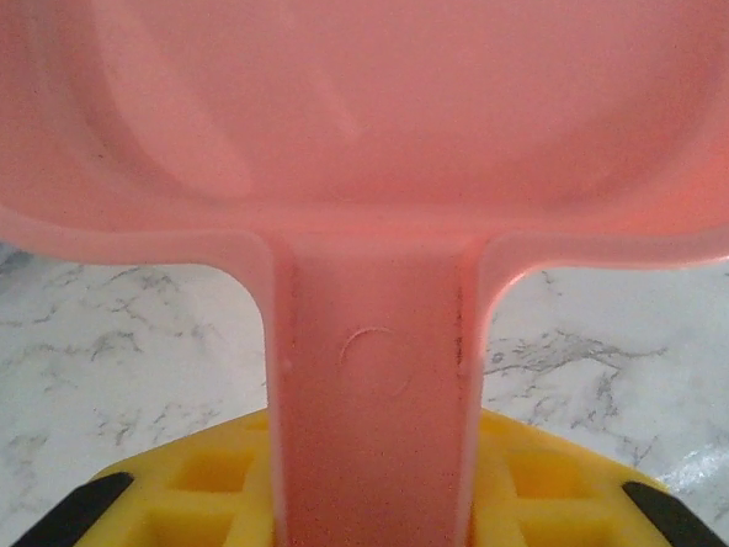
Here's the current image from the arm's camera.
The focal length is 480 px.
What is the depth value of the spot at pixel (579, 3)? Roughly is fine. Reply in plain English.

The spot at pixel (579, 3) lies at roughly 0.08m from the camera.

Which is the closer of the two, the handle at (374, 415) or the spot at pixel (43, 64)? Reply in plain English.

Between the handle at (374, 415) and the spot at pixel (43, 64), the one closer to the camera is the handle at (374, 415).

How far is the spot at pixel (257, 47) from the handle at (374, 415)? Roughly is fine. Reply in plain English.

Measured point to point, the spot at pixel (257, 47) and the handle at (374, 415) are 0.07m apart.

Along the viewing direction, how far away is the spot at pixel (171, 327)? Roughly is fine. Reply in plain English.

The distance between the camera and the spot at pixel (171, 327) comes out to 0.23m.

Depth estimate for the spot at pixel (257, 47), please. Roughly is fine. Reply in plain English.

In camera coordinates, the spot at pixel (257, 47) has a depth of 0.09m.

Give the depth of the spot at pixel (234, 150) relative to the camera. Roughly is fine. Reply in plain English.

Relative to the camera, the spot at pixel (234, 150) sits at a depth of 0.09m.

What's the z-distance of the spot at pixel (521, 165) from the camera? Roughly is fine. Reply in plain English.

In camera coordinates, the spot at pixel (521, 165) has a depth of 0.09m.

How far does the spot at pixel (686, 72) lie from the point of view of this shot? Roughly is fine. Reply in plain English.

The spot at pixel (686, 72) has a depth from the camera of 0.08m.

